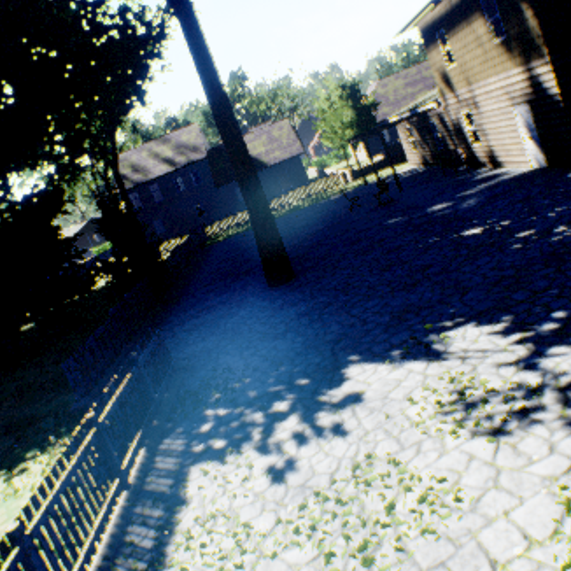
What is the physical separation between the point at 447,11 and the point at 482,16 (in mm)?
2971

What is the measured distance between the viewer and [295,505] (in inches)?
250

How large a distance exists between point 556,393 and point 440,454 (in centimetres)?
154

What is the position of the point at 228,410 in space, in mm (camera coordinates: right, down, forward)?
(-986, 2118, 9588)

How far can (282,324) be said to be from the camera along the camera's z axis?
522 inches

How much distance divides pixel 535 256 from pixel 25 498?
1029 cm

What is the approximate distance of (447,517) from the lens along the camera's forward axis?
17.4ft

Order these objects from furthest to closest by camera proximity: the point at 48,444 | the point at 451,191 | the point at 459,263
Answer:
the point at 451,191 → the point at 459,263 → the point at 48,444

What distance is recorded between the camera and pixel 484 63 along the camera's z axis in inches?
814

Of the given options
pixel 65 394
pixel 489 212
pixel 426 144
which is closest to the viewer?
pixel 489 212

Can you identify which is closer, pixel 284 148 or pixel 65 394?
pixel 65 394

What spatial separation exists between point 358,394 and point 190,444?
110 inches

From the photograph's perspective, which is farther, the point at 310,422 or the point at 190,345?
the point at 190,345

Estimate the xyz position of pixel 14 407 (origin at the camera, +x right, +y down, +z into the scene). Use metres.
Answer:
(-9.53, 4.25, 19.45)

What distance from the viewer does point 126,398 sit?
9384 mm

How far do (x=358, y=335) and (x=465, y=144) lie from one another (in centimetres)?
1812

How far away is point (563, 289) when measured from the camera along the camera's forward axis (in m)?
9.18

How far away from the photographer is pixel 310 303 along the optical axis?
46.2 feet

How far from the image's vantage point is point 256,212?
17.1 m

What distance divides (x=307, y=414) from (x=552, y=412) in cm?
338

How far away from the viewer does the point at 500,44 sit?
62.2 ft

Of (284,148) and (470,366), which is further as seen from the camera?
(284,148)

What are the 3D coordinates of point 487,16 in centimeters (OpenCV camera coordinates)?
(685, -917, 1908)
